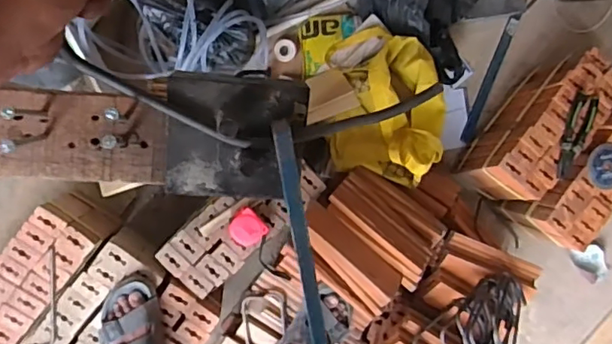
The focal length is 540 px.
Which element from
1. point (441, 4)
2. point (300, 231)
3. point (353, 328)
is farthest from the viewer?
point (441, 4)

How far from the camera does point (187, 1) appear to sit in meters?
1.048

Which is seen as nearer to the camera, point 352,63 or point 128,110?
point 128,110

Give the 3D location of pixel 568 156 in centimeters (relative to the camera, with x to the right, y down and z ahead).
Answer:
(56.5, -3.3, 116.2)

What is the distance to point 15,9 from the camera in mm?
266

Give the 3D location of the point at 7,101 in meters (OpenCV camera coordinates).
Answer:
(-0.188, -0.044, 0.343)

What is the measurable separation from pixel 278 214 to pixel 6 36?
2.790 feet

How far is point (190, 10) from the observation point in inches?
41.08

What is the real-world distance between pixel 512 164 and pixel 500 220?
29.9 centimetres

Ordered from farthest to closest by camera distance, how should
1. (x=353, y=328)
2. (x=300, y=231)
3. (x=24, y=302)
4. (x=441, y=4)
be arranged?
(x=441, y=4) > (x=353, y=328) > (x=24, y=302) > (x=300, y=231)

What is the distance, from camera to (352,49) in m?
1.250

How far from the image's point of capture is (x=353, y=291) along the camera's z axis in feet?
3.583

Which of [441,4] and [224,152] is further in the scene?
[441,4]

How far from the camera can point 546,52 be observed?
136.7 cm

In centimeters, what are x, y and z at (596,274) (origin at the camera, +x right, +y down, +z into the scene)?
(78.3, 27.7, 145.4)

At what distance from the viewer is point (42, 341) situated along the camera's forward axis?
1065 millimetres

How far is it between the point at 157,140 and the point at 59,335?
87.3 cm

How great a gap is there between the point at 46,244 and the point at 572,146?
3.591 feet

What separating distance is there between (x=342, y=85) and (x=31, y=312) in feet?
2.636

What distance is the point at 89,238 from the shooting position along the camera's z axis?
1084 millimetres

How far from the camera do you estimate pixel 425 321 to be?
3.554 feet

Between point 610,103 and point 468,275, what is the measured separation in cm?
48.5

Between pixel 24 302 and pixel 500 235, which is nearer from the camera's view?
pixel 24 302
